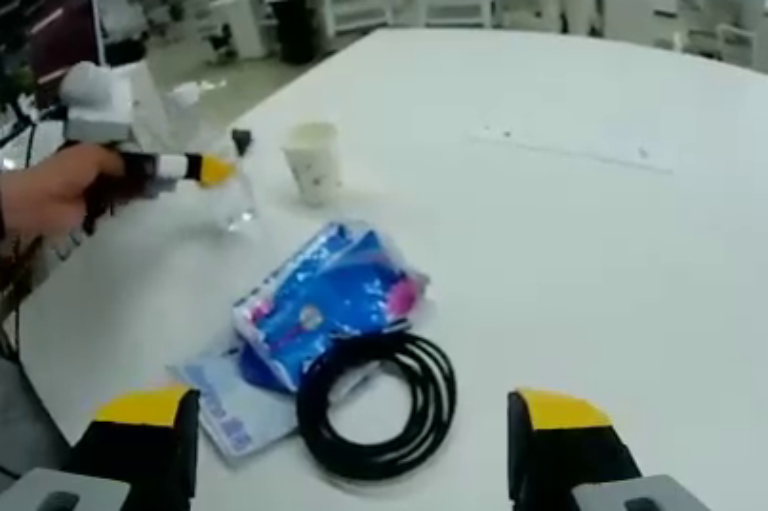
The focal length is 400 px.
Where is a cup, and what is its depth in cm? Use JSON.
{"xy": [321, 170], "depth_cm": 44.8}
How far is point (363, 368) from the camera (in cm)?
28.4
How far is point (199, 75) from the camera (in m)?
4.161
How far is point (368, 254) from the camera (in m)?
0.329
